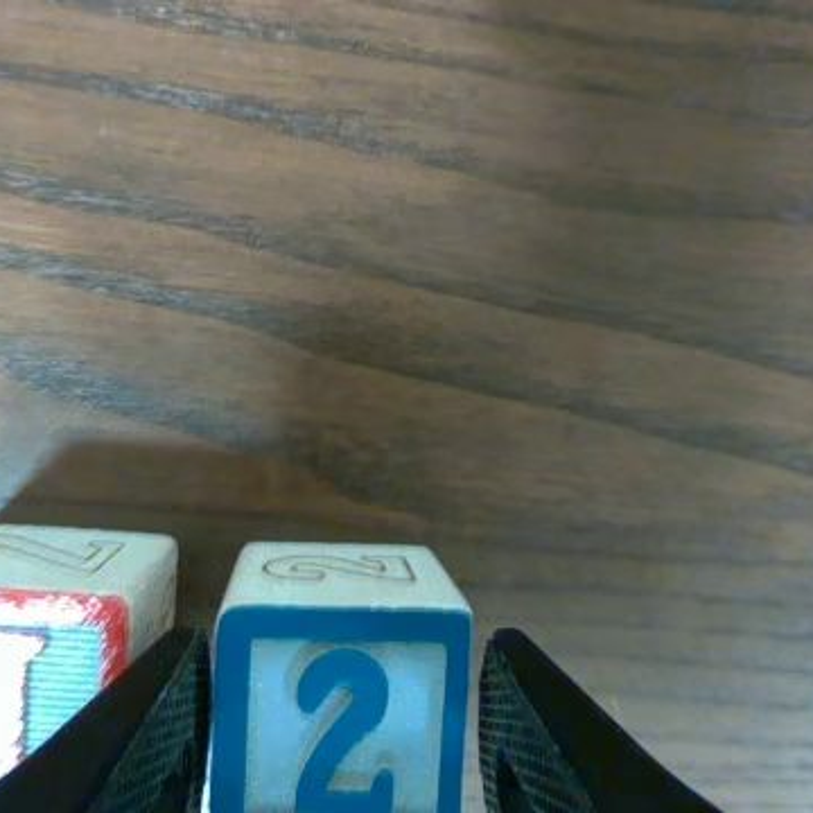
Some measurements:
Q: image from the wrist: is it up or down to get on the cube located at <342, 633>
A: up
